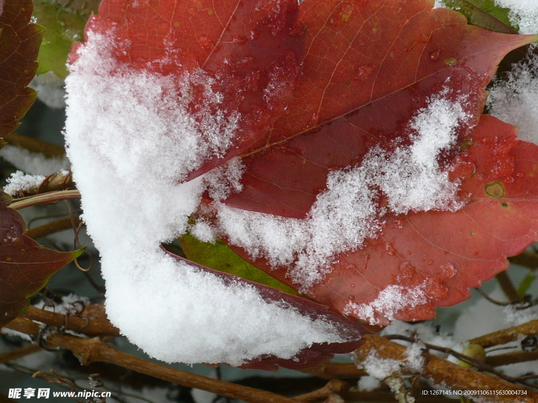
Checking: how far is the red leaf @ (308, 312) from my camera right now? A rough figure will do. Don't use digits. Ten centimetres.
depth of the leaf stem @ (44, 199)
A rough figure will do. Don't use digits. Eleven centimetres.
Could you tell me how far apart the red leaf @ (308, 312) and the leaf stem @ (44, 199) really are? A rough figure will do. Don't use digits. Five centimetres.
